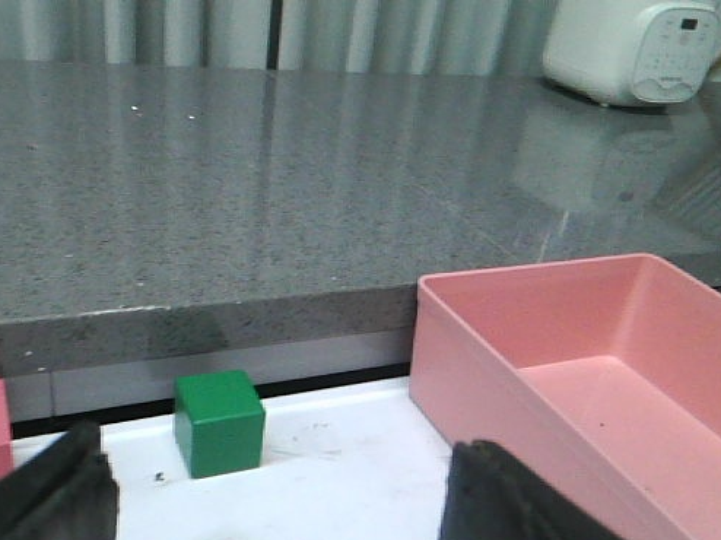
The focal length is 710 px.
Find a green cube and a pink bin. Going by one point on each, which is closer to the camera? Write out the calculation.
Green cube: at (218, 407), depth: about 45.6 cm
Pink bin: at (610, 371), depth: about 63.1 cm
Depths: 45.6 < 63.1
Closer: green cube
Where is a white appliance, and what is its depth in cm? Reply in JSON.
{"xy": [621, 51], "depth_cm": 104.7}
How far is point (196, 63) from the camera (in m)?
1.043
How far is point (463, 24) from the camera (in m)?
1.199
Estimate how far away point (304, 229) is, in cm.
59.2
